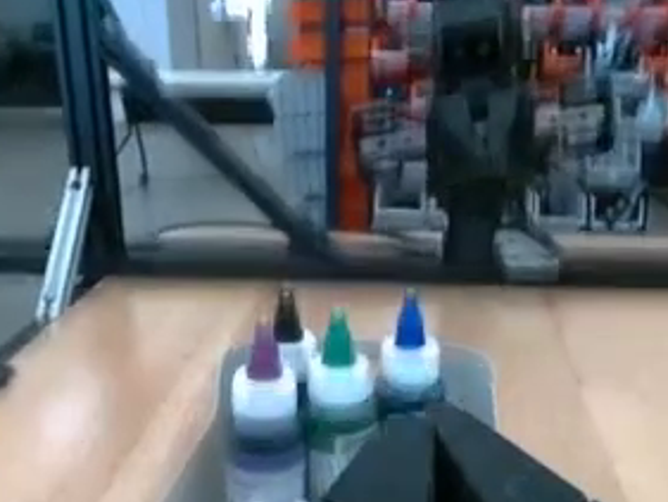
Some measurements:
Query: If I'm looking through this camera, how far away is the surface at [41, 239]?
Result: 79.2 centimetres
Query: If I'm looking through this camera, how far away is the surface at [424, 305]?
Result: 67.7 centimetres
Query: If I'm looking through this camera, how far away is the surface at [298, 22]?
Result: 264.5 centimetres
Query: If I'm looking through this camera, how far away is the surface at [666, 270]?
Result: 71.0 centimetres
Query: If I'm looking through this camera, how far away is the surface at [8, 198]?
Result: 371.1 centimetres
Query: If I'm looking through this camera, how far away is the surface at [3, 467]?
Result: 43.6 centimetres
